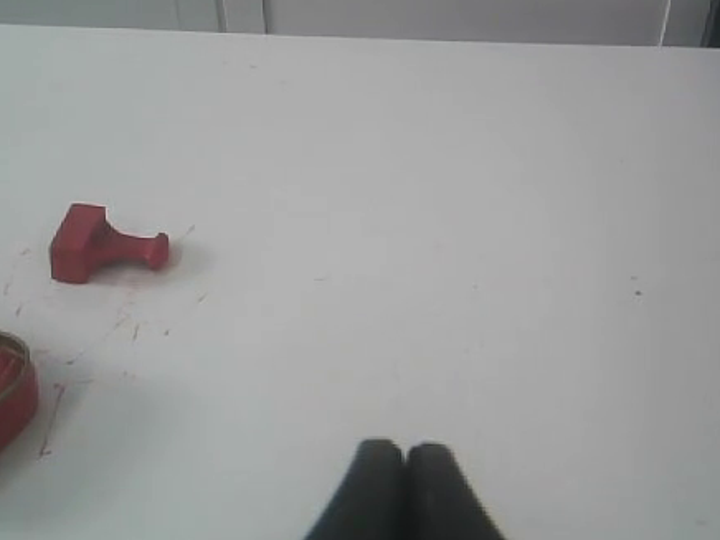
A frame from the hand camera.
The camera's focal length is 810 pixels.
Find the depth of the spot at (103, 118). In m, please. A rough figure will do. The spot at (103, 118) sits about 0.58 meters away.
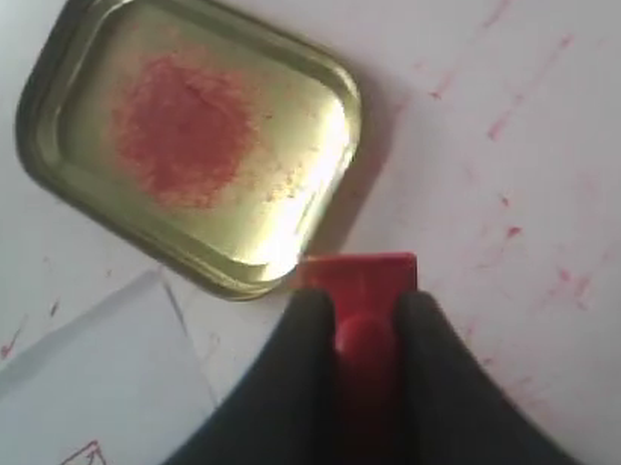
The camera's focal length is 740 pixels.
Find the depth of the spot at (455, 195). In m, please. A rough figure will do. The spot at (455, 195) sits about 0.22 meters away.
